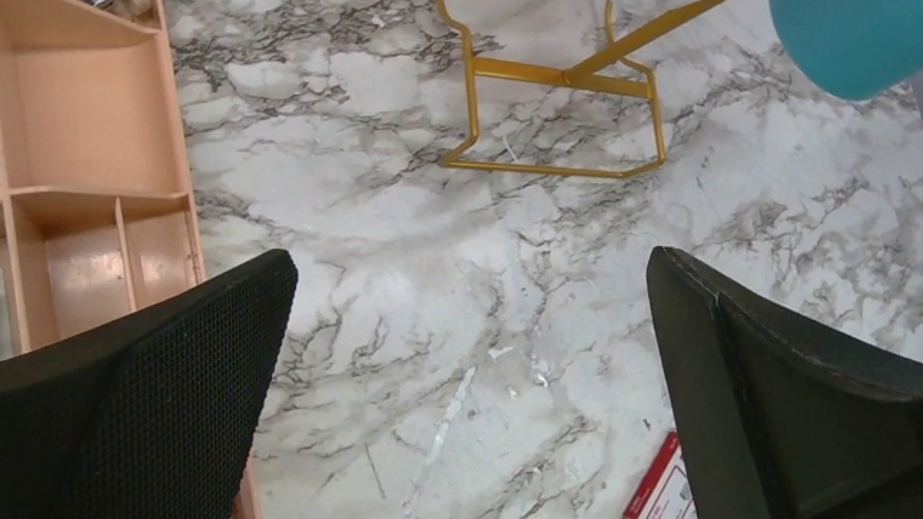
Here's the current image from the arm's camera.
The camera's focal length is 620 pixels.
Seen from the wrist camera, the peach organiser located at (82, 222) is offset from the fingertips by 18 cm to the left.
